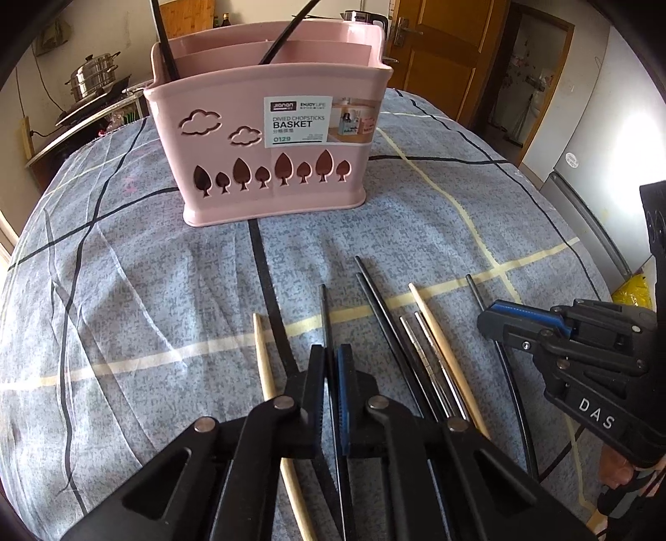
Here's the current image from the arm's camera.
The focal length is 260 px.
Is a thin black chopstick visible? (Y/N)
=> Y
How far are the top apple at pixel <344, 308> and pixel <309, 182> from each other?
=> I can't tell, because I don't see any top apple.
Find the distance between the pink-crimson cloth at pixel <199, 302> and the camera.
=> I can't see the pink-crimson cloth here.
